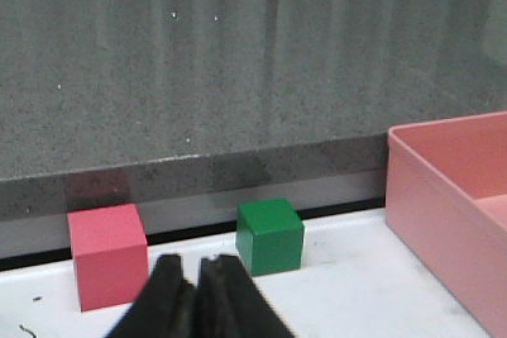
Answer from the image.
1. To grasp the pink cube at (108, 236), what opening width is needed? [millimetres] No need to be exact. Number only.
59
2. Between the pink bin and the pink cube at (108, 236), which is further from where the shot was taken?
pink bin
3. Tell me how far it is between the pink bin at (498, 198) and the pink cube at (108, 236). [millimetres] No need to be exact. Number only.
431
